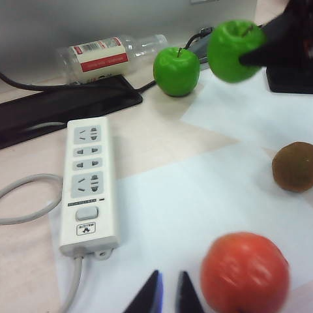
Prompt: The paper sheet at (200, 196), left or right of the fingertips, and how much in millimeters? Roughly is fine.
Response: right by 8

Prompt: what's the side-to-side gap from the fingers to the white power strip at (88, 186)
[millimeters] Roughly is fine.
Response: left by 119

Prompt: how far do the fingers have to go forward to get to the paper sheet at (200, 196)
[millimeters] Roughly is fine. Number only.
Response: 241

